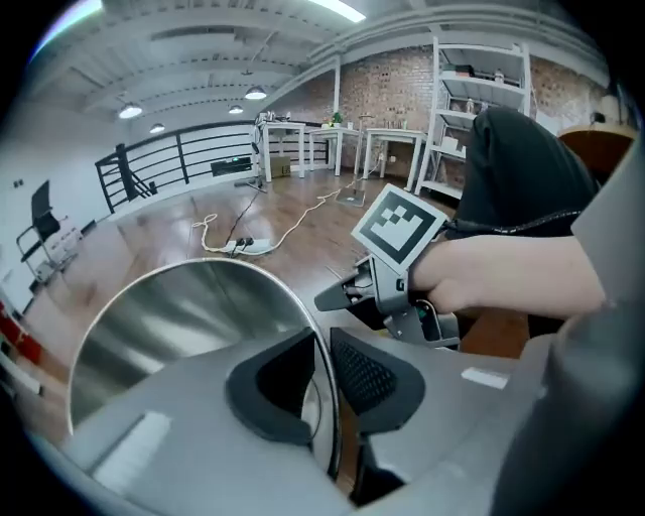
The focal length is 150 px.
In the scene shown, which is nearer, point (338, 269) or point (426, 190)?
point (338, 269)

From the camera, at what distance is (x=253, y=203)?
1.150 meters

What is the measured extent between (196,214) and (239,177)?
1.684 metres

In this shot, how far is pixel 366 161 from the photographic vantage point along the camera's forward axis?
81.12 inches

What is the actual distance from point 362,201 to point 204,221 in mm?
1210

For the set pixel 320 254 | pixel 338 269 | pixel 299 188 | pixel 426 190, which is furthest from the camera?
pixel 426 190

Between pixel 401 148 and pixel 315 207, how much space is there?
215.6cm

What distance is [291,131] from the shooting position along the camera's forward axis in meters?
1.729

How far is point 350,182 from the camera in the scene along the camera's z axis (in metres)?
1.844

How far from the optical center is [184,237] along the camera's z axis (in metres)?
0.711

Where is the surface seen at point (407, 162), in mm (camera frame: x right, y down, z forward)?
(1407, -1489, 2041)

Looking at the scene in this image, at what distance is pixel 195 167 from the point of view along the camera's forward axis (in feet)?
5.950

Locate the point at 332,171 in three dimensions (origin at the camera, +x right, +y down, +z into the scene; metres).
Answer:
(0.215, -1.574, 2.669)

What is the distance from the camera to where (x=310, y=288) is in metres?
0.480

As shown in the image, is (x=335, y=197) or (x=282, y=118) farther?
(x=282, y=118)

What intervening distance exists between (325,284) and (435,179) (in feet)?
7.821

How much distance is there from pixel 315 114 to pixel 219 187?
3064 millimetres

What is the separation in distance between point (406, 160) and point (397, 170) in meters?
0.233

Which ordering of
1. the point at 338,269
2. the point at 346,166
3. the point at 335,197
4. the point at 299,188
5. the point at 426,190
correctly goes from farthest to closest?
the point at 346,166, the point at 426,190, the point at 299,188, the point at 335,197, the point at 338,269

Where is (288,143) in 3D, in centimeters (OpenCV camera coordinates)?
(-61.2, -213.1, 250.1)

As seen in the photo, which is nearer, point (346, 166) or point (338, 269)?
point (338, 269)

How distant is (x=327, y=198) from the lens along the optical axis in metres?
1.255

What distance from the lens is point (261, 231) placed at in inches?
30.47
